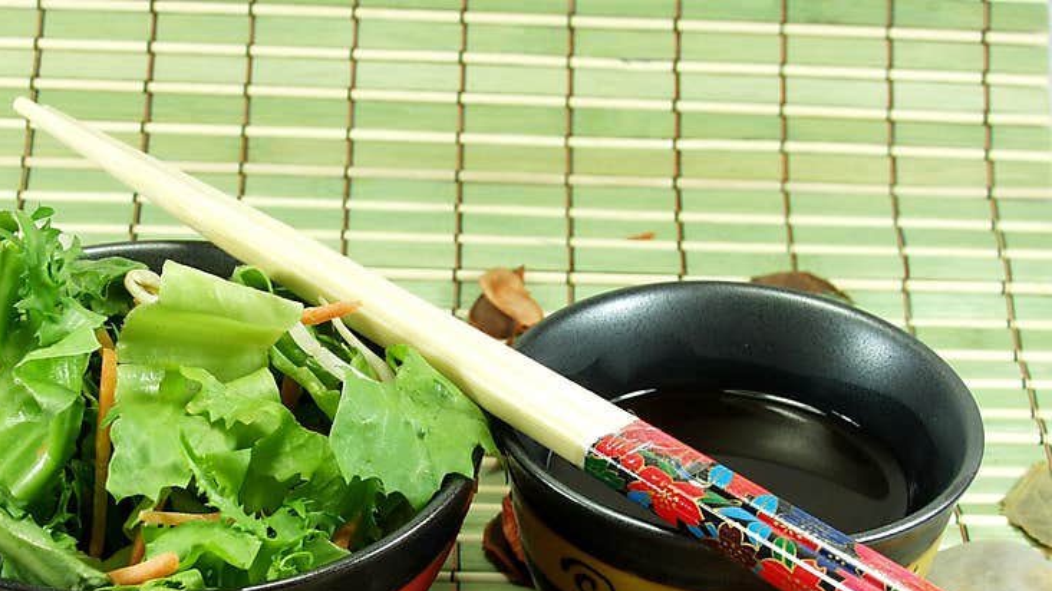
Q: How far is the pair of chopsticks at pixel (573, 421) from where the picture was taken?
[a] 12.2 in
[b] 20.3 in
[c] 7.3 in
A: b
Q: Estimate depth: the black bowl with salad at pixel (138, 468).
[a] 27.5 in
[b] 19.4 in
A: b
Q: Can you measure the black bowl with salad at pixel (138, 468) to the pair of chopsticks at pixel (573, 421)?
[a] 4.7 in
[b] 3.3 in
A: b
